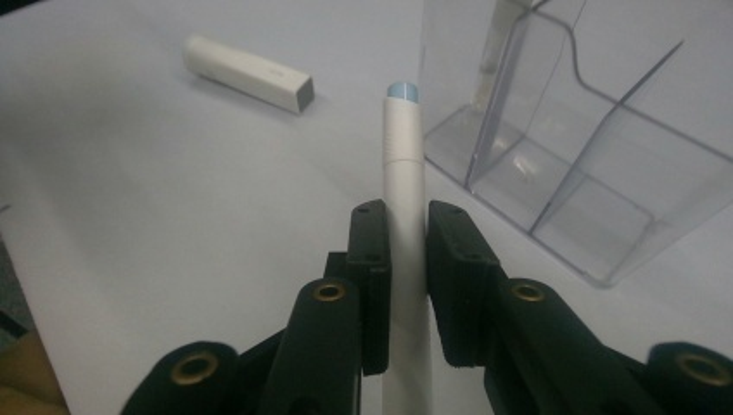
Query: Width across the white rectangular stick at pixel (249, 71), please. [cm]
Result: about 2.5 cm
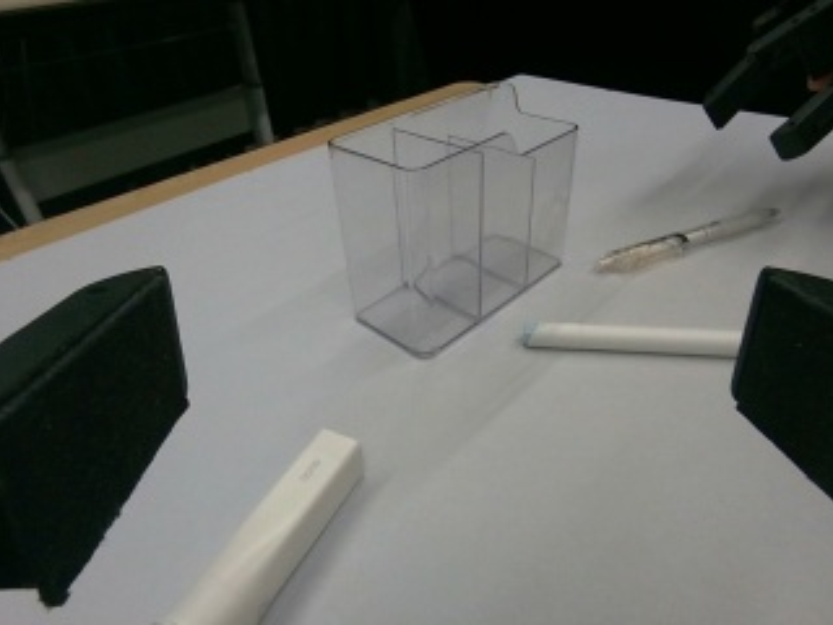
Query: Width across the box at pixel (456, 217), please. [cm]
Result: about 13.3 cm
